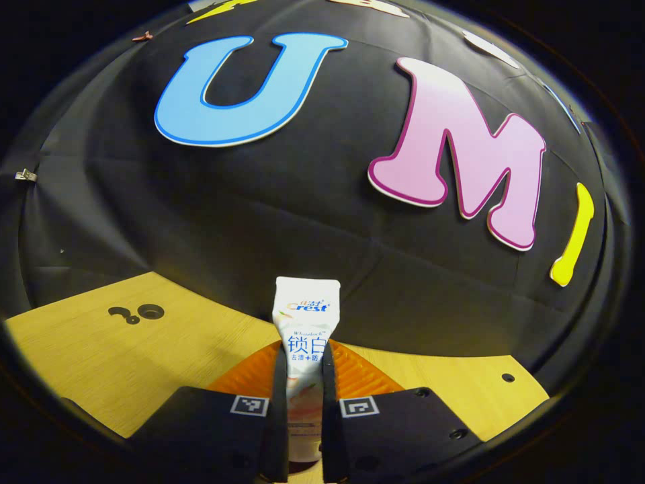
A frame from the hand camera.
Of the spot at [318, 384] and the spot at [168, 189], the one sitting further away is the spot at [168, 189].
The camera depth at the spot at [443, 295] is 30.8 centimetres.
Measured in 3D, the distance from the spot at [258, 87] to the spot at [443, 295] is 47.0 centimetres.
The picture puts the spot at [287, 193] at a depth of 28.5 centimetres.
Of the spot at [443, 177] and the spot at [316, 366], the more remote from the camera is the spot at [443, 177].
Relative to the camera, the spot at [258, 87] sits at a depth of 22.9 centimetres.
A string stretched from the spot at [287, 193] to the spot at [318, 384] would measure 25.6 centimetres.
